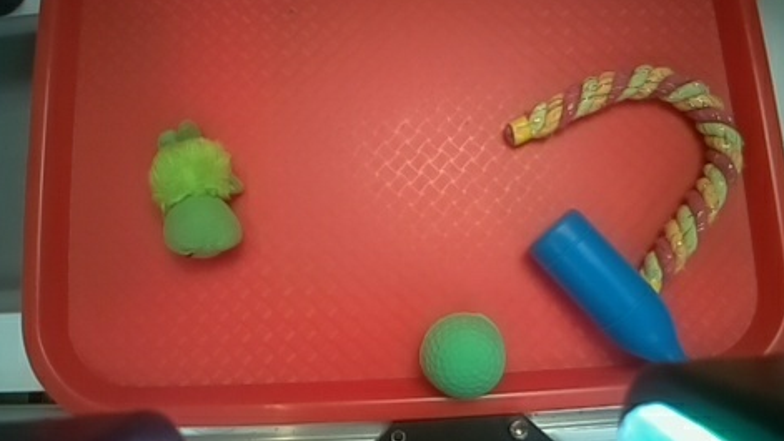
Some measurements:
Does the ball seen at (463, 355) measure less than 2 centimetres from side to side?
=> No
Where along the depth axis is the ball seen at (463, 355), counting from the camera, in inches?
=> 9.9 inches
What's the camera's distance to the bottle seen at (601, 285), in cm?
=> 26.1 centimetres
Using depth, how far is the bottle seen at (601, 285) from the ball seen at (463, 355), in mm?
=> 74 millimetres
